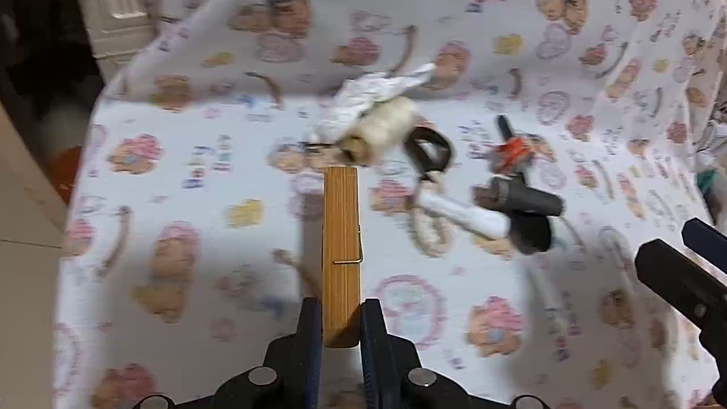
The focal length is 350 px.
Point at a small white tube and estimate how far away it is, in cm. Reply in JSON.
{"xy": [489, 224], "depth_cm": 17.2}
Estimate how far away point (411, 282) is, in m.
0.160
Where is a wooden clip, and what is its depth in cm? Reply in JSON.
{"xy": [343, 255], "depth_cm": 12.8}
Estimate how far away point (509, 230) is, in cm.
18.3
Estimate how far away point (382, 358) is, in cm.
8.4
